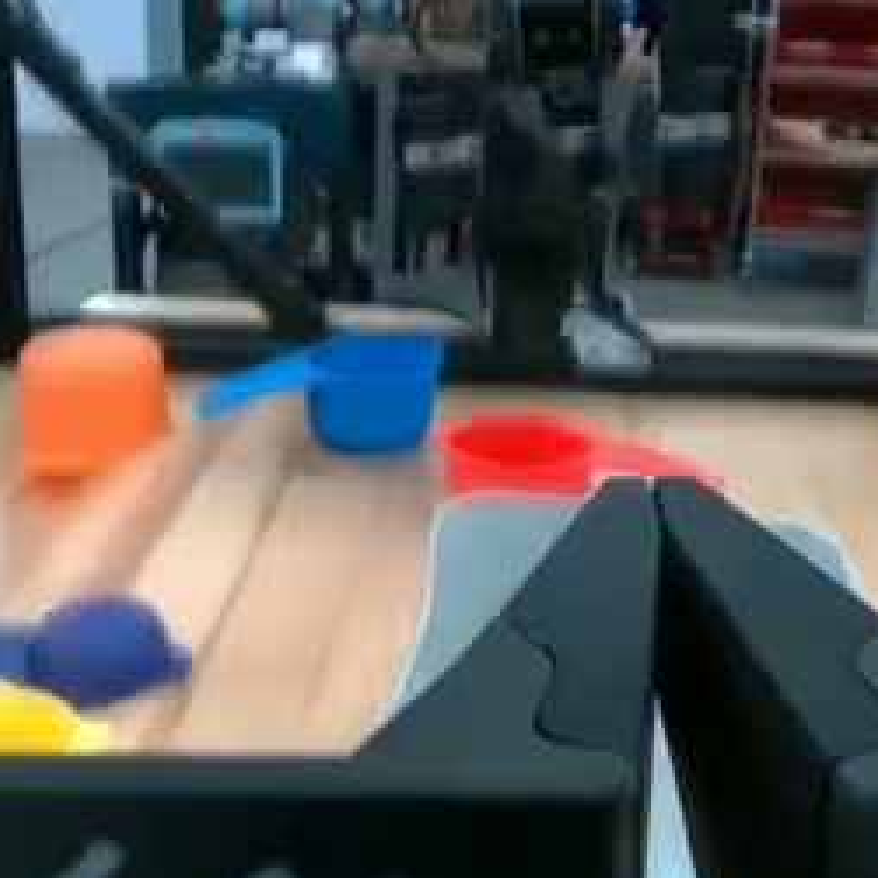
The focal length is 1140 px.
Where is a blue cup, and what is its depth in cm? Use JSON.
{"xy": [369, 376], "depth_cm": 66.1}
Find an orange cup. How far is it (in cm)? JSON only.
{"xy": [89, 369], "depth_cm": 60.6}
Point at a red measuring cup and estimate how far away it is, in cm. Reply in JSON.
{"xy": [540, 456], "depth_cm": 55.6}
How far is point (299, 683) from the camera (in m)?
0.421
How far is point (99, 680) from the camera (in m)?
0.402
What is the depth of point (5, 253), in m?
0.729
